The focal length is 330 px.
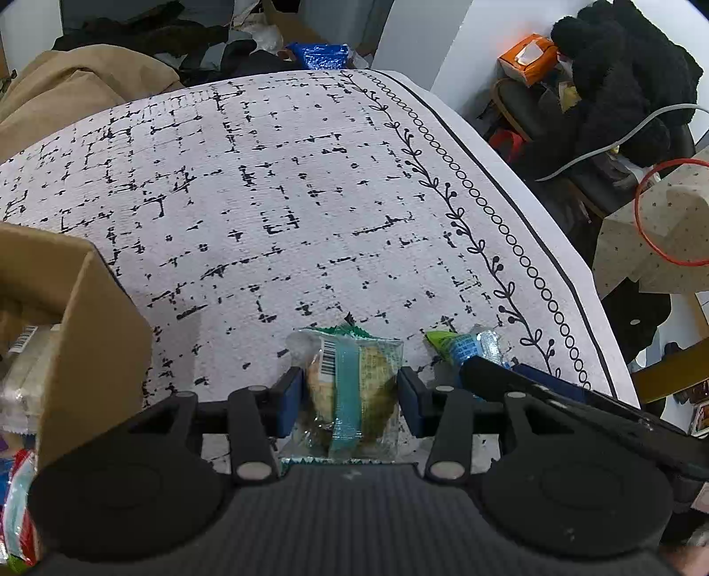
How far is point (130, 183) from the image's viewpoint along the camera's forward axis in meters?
0.207

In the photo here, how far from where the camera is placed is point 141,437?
0.201ft

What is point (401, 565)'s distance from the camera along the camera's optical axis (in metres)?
0.036

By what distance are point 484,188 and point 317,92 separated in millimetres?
192

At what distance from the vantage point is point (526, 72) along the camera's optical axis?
1.882 feet

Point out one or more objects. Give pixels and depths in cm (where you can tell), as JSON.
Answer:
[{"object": "clear-wrapped biscuit packet", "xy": [348, 390]}, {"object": "cardboard box", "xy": [89, 332], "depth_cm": 8.9}, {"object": "patterned cloth", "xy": [275, 199], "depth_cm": 22.6}]

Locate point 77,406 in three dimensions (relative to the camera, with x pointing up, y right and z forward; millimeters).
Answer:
(-39, -94, 80)

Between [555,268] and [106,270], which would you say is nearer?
[106,270]

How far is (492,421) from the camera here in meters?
0.087

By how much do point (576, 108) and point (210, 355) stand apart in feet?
2.300

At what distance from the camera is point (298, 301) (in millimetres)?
195

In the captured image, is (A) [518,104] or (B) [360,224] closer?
(B) [360,224]

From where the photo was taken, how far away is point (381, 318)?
0.660 feet

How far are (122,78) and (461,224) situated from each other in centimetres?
70.0

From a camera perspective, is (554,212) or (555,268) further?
(554,212)

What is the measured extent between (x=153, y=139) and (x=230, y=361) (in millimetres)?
211

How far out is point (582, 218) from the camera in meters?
0.570

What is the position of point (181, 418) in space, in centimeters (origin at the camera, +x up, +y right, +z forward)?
(-3.3, -4.4, 7.4)
